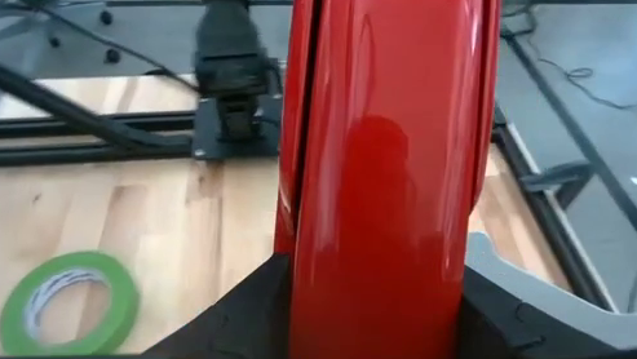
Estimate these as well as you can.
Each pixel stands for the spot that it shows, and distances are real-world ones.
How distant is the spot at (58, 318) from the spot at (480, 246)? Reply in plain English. From the spot at (480, 246) to the spot at (58, 318) it is 17.2 in.
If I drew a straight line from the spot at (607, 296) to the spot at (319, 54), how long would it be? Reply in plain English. Going straight from the spot at (607, 296) to the spot at (319, 54) covers 19.9 in.
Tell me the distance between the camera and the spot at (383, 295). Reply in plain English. The spot at (383, 295) appears at a camera distance of 2.9 in.
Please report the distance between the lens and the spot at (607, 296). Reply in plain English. From the lens, the spot at (607, 296) is about 17.5 in away.
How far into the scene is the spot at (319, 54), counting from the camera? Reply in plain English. The spot at (319, 54) is at a depth of 3.0 in.
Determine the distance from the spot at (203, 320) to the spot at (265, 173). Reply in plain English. The segment joining the spot at (203, 320) and the spot at (265, 173) has a length of 19.2 in.
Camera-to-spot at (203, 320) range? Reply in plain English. The distance from the camera to the spot at (203, 320) comes out to 2.6 in.
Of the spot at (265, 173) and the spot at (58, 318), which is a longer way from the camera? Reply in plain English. Looking at the spot at (265, 173) and the spot at (58, 318), the one further back is the spot at (265, 173).
